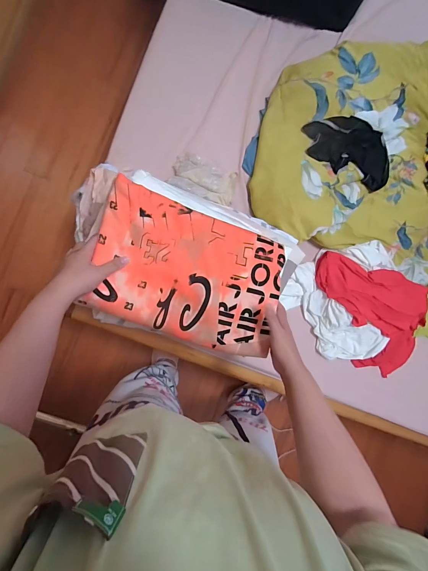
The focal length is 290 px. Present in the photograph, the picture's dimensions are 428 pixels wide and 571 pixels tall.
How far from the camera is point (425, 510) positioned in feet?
4.86

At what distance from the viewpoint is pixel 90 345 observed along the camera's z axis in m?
1.27

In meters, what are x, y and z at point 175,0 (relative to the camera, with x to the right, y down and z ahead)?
(-0.102, -0.758, 0.762)

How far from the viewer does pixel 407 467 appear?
56.95 inches

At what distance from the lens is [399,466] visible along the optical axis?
1.45 metres

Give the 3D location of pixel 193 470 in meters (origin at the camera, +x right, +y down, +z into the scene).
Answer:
(-0.020, 0.180, 0.279)

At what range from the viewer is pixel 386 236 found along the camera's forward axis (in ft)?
2.78

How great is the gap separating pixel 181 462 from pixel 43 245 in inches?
49.73

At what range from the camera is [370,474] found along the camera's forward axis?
1.294 feet

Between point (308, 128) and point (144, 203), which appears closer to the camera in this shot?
point (144, 203)

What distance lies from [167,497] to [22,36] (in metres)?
1.62

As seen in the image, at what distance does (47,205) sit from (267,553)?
1.40m

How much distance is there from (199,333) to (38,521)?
1.300 ft

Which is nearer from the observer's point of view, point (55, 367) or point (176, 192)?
point (176, 192)

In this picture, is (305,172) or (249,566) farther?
(305,172)

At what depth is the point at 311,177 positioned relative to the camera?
2.538 ft

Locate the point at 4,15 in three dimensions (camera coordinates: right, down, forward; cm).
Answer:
(-77.7, -100.0, 106.2)

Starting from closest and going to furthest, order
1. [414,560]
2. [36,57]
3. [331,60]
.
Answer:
[414,560] → [331,60] → [36,57]

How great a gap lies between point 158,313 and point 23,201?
3.451ft

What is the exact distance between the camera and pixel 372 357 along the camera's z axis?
84.8 centimetres

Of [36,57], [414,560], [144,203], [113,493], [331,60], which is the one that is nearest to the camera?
[113,493]

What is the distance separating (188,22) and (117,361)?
122.7 cm

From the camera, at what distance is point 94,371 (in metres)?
1.28
